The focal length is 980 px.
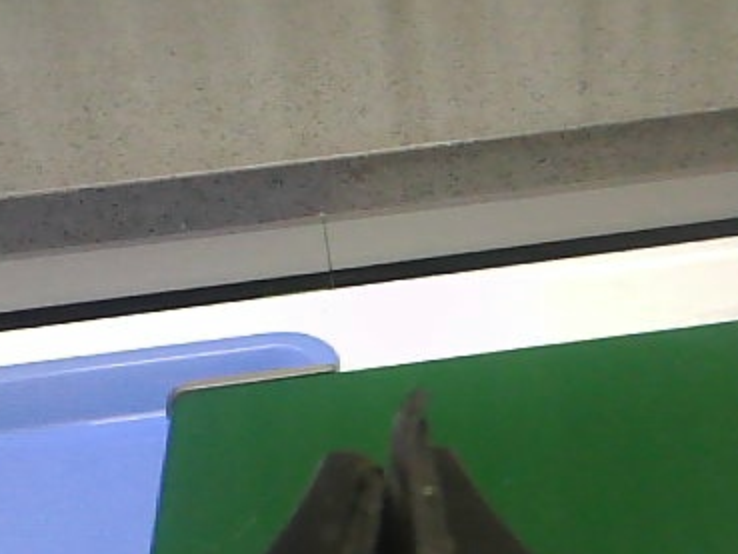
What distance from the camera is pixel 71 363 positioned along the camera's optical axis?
0.547 meters

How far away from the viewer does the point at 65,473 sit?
1.693ft

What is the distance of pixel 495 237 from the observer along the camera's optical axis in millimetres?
636

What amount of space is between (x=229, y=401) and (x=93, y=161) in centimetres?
23.8

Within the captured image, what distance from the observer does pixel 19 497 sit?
0.506 metres

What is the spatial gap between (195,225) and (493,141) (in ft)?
0.623

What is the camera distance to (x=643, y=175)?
609 millimetres

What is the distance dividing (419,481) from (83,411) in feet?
1.554

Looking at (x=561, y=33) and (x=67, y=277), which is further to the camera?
(x=561, y=33)

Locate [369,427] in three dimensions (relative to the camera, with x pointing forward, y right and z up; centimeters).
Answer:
(42.5, 0.0, -6.5)

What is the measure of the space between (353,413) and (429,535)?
344 millimetres

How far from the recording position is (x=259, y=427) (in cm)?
43.2

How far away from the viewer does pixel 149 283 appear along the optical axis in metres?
0.634

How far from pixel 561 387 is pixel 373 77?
0.326 meters

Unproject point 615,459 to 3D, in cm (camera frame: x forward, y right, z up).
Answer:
(39.3, 9.9, -7.3)

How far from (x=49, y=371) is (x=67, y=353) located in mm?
66

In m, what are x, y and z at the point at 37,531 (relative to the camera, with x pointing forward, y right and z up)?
(0.484, -0.162, -0.124)

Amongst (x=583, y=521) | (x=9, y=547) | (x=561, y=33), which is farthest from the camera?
(x=561, y=33)

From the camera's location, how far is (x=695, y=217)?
63.9 centimetres

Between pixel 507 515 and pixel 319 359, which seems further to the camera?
pixel 319 359

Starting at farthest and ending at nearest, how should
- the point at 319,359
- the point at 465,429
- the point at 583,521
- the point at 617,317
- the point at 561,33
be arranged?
1. the point at 561,33
2. the point at 617,317
3. the point at 319,359
4. the point at 465,429
5. the point at 583,521

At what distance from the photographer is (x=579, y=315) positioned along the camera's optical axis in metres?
0.589
